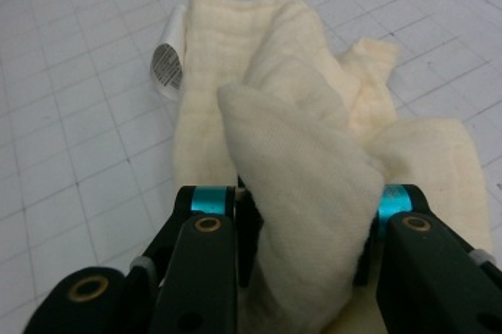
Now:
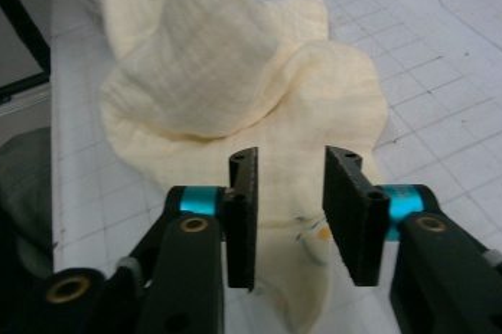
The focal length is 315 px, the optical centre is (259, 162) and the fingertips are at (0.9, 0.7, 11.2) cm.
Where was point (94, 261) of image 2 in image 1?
[9, 249]
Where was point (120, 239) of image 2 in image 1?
[44, 221]
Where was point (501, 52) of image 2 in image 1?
out of view
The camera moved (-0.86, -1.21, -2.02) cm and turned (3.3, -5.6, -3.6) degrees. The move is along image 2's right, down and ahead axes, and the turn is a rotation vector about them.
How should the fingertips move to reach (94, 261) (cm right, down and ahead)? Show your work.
Match in image 1: (9, 249)
Lens distortion: small
With the camera's turn undone = (9, 249) rotated by (-3.3, 5.6, 3.6) degrees = (47, 248)
Parallax in x = 47 - 94 = -47 px
Pixels from centre = 47 - 259 = -212 px
Depth = (focal length * move right - pixels from centre * move ahead) / parallax = (315 * (-0.86) - (-212) * (-2.02)) / (-47) = (-270.9 - 428.24) / (-47) = -699.14 / (-47) = 14.9 cm
Right of the camera = (x - centre x) * depth / focal length = (94 - 259) * 14.9 / 315 = -7.8 cm
Down from the camera = (y - centre y) * depth / focal length = (261 - 162) * 14.9 / 315 = 4.7 cm
From the fingertips = (right, down, depth) - fingertips = (-7.8, 4.7, 14.9) - (0.9, 0.7, 11.2) = (-8.7, 4.0, 3.7) cm
Between the fingers? no
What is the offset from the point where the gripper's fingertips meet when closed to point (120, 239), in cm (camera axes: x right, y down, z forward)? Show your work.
Match in image 1: (44, 221)
Lens distortion: small
With the camera's turn undone = (44, 221) rotated by (-3.3, 5.6, 3.6) degrees = (81, 224)
Parallax in x = 81 - 120 = -39 px
Pixels from centre = 81 - 259 = -178 px
Depth = (focal length * move right - pixels from centre * move ahead) / parallax = (315 * (-0.86) - (-178) * (-2.02)) / (-39) = (-270.9 - 359.56) / (-39) = -630.46 / (-39) = 16.2 cm
Right of the camera = (x - centre x) * depth / focal length = (120 - 259) * 16.2 / 315 = -7.1 cm
Down from the camera = (y - centre y) * depth / focal length = (239 - 162) * 16.2 / 315 = 4.0 cm
From the fingertips = (right, down, depth) - fingertips = (-7.1, 4.0, 16.2) - (0.9, 0.7, 11.2) = (-8.0, 3.3, 5.0) cm
Between the fingers? no
